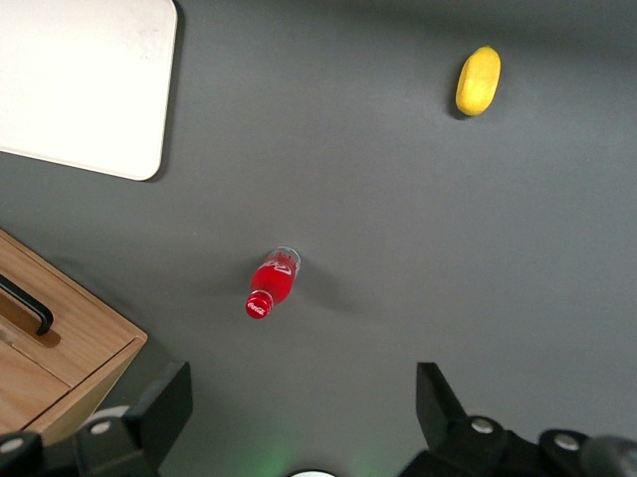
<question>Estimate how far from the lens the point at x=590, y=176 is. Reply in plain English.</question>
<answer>Approximately 57.2 cm.</answer>
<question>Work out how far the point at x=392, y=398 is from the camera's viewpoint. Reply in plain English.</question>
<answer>66.2 cm or so.</answer>
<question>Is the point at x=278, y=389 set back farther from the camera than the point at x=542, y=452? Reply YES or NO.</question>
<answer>YES.</answer>
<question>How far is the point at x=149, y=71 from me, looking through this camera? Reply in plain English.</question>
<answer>Maybe 55.8 cm.</answer>
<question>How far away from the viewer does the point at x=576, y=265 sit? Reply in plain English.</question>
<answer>Estimated at 60.2 cm.</answer>
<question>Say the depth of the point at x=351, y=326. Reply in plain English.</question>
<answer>That's 63.5 cm.</answer>
